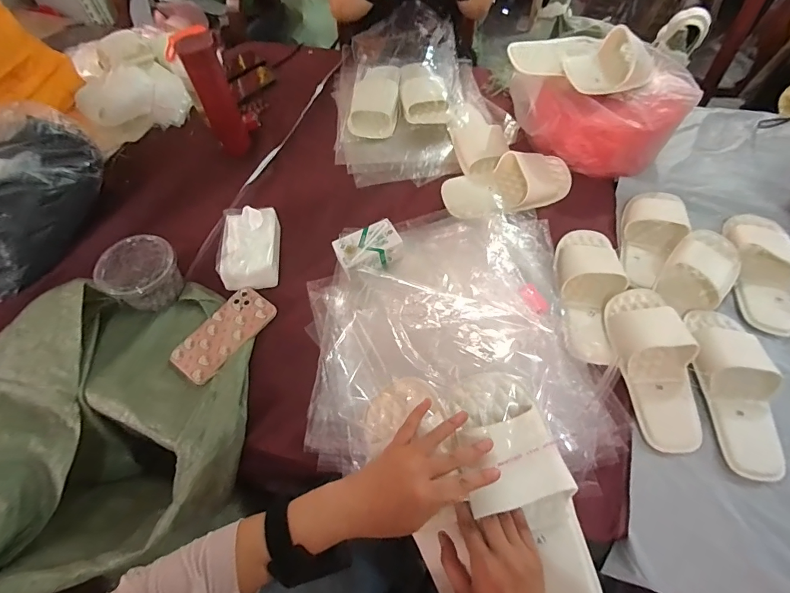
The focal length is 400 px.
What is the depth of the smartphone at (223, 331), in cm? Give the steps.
Opposite edges: (182, 374), (263, 297)
Physical span parallel to the image plane ~ 17.9 cm
Apparent span = sqrt((263 - 182)**2 + (374 - 297)**2) = 112 px
Depth = focal length * physical span / apparent span = 400 * 17.9 / 112 = 63.9 cm
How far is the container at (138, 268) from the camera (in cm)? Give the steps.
Opposite edges: (91, 278), (183, 278)
Physical span parallel to the image plane ~ 15.0 cm
Apparent span = 183 - 91 = 92 px
Depth = focal length * physical span / apparent span = 400 * 15.0 / 92 = 65.2 cm
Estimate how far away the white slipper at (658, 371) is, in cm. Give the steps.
Opposite edges: (634, 288), (692, 452)
Physical span parallel to the image plane ~ 24.9 cm
Apparent span = sqrt((692 - 634)**2 + (452 - 288)**2) = 174 px
Depth = focal length * physical span / apparent span = 400 * 24.9 / 174 = 57.2 cm
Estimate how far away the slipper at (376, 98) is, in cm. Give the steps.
Opposite edges: (373, 67), (373, 139)
Physical span parallel to the image plane ~ 16.6 cm
Apparent span = 139 - 67 = 72 px
Depth = focal length * physical span / apparent span = 400 * 16.6 / 72 = 92.2 cm
